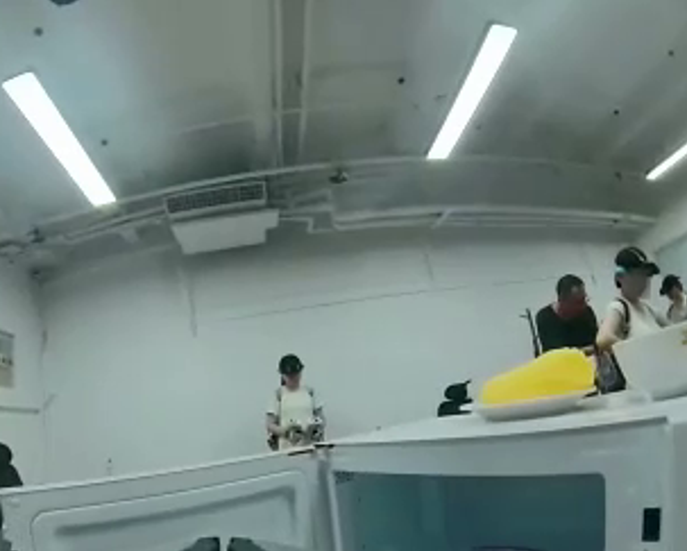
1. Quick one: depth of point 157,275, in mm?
About 3190 mm from the camera.
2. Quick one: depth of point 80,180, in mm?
About 1941 mm from the camera.
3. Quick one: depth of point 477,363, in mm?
About 3436 mm from the camera.
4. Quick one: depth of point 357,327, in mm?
About 3353 mm from the camera.
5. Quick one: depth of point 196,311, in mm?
About 3122 mm from the camera.
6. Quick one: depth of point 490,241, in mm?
About 3994 mm from the camera.
